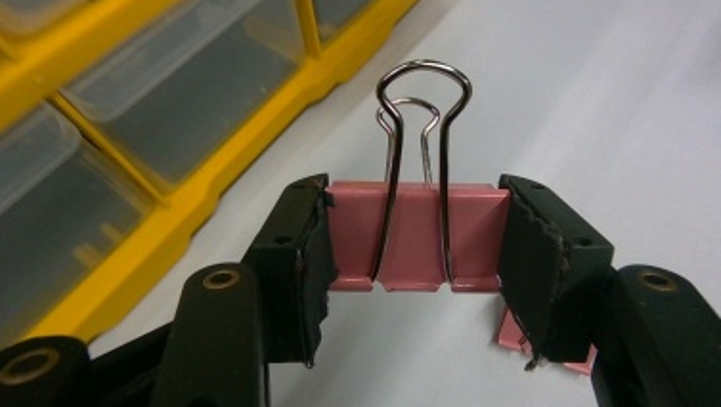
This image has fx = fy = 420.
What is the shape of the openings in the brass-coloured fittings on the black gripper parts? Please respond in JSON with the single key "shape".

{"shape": "round"}

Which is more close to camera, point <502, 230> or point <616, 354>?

point <616, 354>

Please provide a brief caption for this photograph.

Robotic gripper holding a binder clip

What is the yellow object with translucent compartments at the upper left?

A storage organiser

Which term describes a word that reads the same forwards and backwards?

Palindrome

